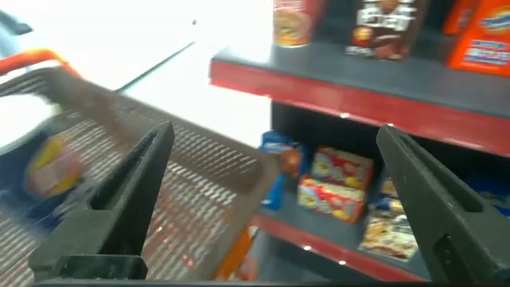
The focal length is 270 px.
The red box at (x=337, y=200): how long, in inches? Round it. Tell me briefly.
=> 6 inches or so.
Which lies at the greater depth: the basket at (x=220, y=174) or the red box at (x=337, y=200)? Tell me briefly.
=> The red box is deeper.
